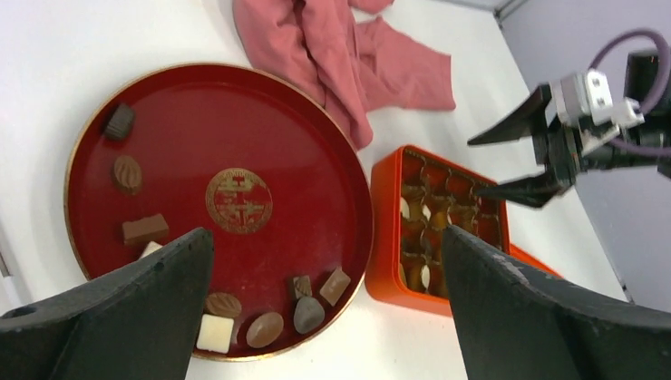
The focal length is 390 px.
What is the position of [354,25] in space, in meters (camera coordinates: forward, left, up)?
(0.539, -0.026, 0.228)

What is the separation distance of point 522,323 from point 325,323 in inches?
12.29

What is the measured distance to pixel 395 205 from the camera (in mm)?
439

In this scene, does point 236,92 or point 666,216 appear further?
point 666,216

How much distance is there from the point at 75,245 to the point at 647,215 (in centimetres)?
91.9

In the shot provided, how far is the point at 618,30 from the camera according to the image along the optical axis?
2.441ft

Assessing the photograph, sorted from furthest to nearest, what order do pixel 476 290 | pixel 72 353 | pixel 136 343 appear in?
1. pixel 476 290
2. pixel 136 343
3. pixel 72 353

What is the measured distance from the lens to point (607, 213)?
80.4 centimetres

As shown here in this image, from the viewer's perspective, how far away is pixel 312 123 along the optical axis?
1.561ft

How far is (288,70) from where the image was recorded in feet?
1.513

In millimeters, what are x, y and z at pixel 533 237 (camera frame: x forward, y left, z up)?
(643, -324, -77)

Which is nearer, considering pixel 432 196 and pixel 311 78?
pixel 311 78

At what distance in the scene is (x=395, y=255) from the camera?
41.2 cm

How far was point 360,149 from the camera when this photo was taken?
0.501m

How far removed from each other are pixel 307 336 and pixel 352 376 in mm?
78

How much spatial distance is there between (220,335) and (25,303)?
146 millimetres

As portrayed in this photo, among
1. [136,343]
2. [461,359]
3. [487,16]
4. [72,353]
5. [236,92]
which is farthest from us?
[487,16]

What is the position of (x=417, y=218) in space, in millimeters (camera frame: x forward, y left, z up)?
(481, -100, -34)

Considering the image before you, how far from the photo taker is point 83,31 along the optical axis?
381 millimetres

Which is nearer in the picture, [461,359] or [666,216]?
[461,359]

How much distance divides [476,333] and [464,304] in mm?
11

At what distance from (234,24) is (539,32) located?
0.705 metres

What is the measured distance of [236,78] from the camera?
43.2 cm
